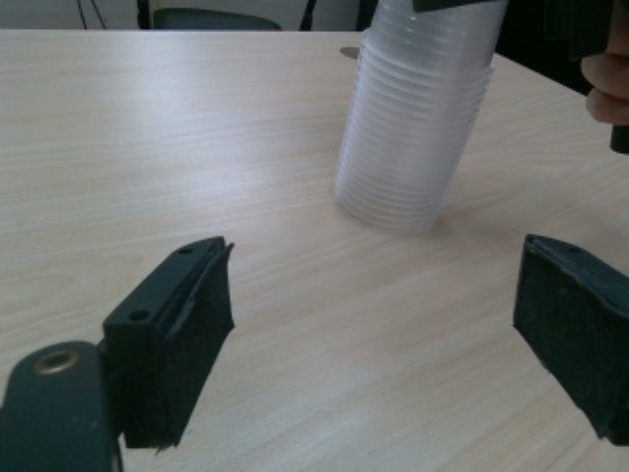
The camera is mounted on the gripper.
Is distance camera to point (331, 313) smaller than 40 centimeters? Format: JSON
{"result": true}
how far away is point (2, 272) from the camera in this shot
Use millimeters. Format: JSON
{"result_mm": 196}
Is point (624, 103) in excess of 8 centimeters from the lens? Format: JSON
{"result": true}
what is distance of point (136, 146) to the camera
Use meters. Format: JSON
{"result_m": 0.290}
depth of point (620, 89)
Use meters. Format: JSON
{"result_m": 0.189}
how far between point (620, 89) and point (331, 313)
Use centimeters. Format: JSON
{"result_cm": 17.0}
